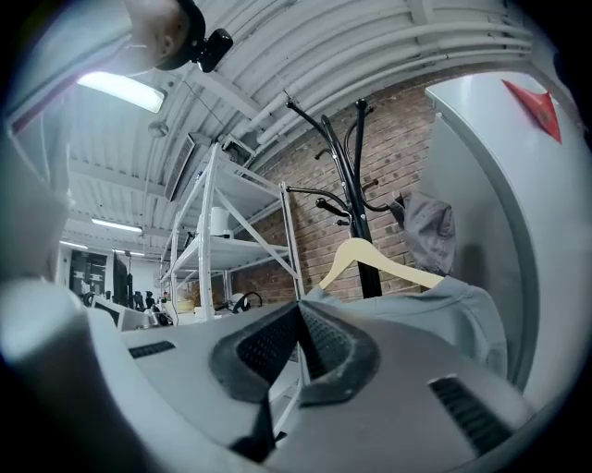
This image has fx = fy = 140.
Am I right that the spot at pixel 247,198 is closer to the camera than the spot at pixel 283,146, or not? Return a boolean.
true
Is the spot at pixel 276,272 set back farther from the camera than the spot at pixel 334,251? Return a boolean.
true
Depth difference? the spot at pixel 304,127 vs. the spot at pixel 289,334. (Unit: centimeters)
114.6 centimeters
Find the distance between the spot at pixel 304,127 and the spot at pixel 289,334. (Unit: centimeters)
165.3 centimeters
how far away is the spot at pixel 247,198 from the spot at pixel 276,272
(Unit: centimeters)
66.7 centimeters
